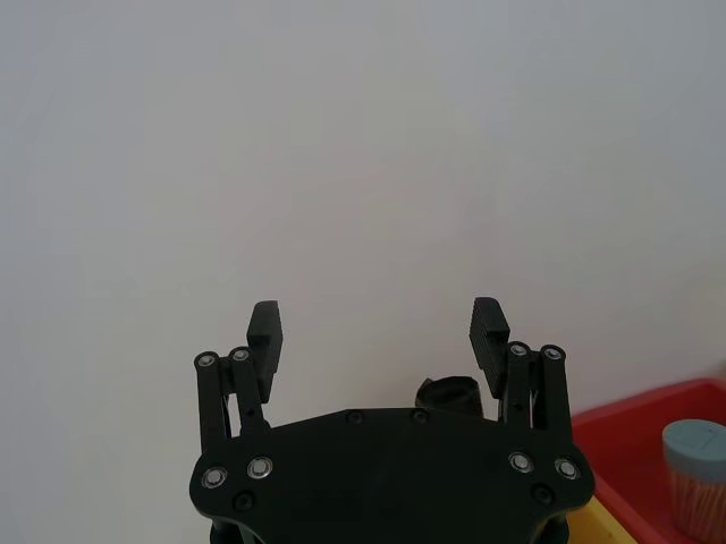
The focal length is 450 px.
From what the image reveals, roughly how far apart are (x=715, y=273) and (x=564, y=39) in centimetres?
27.8

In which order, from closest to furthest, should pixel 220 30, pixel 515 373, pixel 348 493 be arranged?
pixel 348 493 < pixel 515 373 < pixel 220 30

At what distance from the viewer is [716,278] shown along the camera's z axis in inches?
17.22

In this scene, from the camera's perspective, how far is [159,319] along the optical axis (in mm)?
340

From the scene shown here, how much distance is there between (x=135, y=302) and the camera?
0.336 m

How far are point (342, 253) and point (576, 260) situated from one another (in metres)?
0.216

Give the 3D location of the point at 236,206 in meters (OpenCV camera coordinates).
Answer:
(-0.095, -0.051, 0.338)

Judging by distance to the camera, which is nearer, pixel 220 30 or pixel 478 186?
pixel 220 30

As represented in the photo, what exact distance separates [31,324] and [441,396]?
0.311 metres

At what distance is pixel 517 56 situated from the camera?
0.350m

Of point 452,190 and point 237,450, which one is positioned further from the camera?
point 452,190

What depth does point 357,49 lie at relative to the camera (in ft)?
1.080

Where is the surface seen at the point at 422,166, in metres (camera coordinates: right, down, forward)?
(0.048, -0.086, 0.357)

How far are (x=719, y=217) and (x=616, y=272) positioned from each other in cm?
12.1

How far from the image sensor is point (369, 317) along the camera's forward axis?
373 mm

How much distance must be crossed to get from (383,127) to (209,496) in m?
0.298

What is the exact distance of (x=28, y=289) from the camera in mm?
323

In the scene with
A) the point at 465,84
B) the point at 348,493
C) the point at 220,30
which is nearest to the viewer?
the point at 348,493

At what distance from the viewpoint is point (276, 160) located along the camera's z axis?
13.24 inches

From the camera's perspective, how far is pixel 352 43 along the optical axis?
12.90 inches

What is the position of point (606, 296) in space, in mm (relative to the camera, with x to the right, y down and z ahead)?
(229, 21, 415)

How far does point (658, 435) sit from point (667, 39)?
1.182ft
